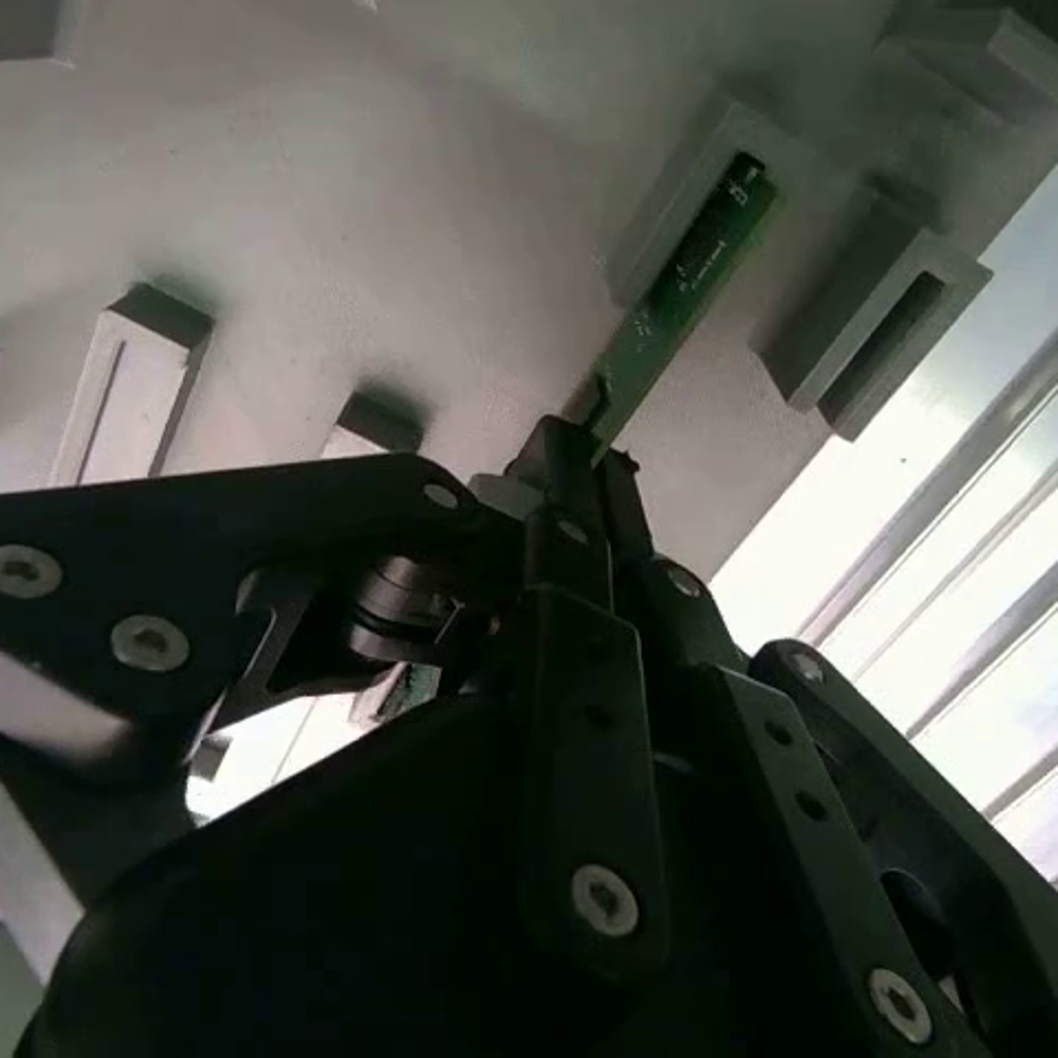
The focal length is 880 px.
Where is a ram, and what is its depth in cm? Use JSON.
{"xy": [679, 298], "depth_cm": 15.1}
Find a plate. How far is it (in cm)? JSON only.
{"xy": [364, 201], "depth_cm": 15.9}
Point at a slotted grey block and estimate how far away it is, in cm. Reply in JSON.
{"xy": [693, 168], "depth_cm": 13.6}
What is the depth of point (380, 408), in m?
0.179
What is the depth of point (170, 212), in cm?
16.1
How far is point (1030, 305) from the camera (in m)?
0.170
